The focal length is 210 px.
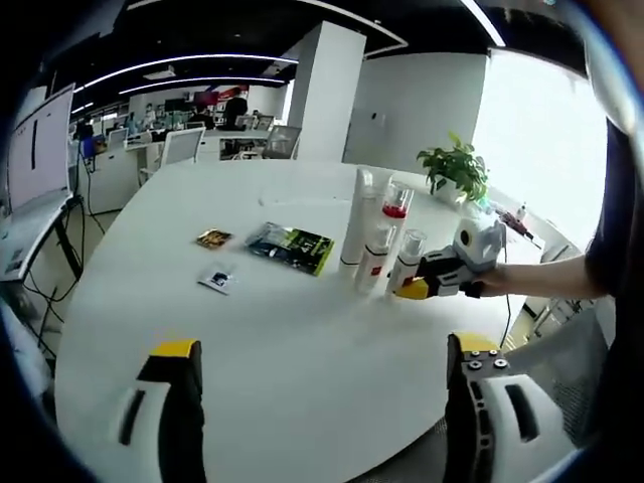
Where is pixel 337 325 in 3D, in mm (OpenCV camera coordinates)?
(15, 112, 268)

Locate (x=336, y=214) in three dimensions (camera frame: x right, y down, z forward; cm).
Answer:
(2.8, -7.2, 56.0)

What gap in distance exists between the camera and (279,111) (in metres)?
5.373

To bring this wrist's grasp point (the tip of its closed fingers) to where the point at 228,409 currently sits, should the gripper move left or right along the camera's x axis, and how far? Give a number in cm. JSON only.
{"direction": "left", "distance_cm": 9.4}

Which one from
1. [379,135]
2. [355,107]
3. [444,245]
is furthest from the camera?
[355,107]

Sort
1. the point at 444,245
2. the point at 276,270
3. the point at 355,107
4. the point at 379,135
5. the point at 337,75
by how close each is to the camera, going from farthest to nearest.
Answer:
the point at 355,107 → the point at 379,135 → the point at 337,75 → the point at 444,245 → the point at 276,270

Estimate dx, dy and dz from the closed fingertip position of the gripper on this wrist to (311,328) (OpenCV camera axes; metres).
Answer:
(-0.016, 0.061, 0.133)

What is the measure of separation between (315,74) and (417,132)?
1.577 meters

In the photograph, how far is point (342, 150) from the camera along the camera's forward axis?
9.861 feet

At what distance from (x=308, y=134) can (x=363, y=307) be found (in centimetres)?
282.1

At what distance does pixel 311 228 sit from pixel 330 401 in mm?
361

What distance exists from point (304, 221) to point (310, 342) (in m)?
0.314

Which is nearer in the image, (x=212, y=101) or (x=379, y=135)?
(x=379, y=135)

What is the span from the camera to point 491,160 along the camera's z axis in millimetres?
1721

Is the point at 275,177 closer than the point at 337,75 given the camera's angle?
Yes

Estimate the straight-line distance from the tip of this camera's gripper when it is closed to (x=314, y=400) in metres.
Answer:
0.126

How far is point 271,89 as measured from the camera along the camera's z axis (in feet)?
15.982

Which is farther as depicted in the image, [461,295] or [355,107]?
[355,107]

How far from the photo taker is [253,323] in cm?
24.6

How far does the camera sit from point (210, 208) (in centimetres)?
48.5

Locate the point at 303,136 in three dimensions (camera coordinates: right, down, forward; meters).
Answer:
(-0.307, -1.426, 2.615)

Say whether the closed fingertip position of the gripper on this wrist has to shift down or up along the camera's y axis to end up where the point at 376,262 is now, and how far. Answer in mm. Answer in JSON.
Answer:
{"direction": "up", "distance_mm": 22}

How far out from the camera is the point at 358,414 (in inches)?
6.54

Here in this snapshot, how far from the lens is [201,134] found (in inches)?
56.00

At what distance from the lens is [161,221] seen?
39.6 centimetres

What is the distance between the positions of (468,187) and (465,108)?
196.3cm

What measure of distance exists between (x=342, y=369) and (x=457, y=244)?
251 millimetres
